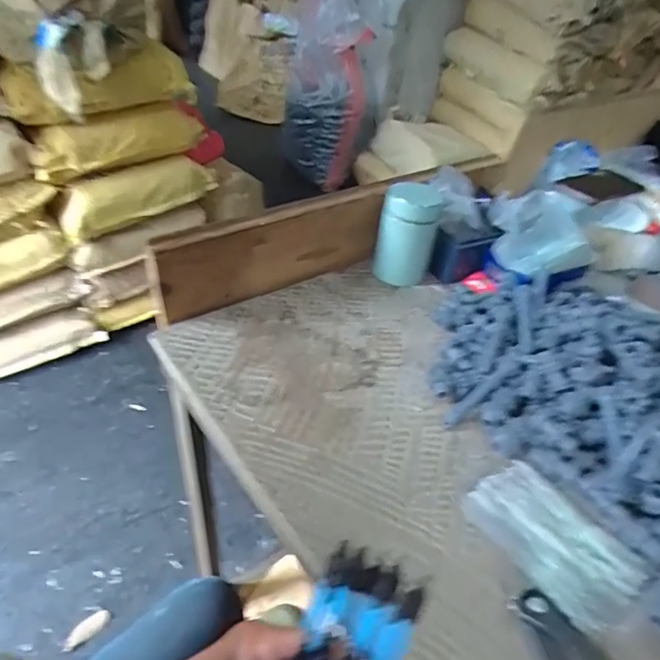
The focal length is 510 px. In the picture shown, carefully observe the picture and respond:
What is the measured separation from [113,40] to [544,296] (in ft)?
4.232

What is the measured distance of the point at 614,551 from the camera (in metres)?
0.388

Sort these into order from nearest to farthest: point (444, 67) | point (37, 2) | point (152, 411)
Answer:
point (37, 2), point (152, 411), point (444, 67)

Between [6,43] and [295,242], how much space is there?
2.801 ft

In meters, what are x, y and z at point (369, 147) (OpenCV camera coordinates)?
(0.194, -0.885, 2.482)

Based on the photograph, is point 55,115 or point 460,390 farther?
point 55,115

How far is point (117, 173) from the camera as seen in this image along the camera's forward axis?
1.337m

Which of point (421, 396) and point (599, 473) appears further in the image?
point (421, 396)

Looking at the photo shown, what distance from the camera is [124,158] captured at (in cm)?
134.8

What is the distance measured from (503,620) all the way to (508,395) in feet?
0.660

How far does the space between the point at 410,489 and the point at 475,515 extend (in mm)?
53

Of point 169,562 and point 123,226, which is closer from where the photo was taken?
point 169,562

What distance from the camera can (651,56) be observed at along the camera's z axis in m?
2.268

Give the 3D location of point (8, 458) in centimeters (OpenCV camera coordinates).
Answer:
(-76.2, 30.6, 121.3)

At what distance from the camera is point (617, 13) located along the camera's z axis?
79.25 inches

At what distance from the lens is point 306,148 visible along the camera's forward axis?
8.208 feet

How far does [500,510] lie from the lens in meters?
0.409

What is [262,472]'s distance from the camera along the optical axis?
1.359ft

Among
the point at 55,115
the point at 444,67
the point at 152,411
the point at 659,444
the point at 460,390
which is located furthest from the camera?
the point at 444,67

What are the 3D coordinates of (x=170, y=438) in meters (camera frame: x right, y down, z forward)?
(-0.420, 0.284, 1.344)

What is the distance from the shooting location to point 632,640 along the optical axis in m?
0.338

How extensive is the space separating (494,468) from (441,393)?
0.278ft

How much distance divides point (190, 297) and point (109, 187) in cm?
96.0
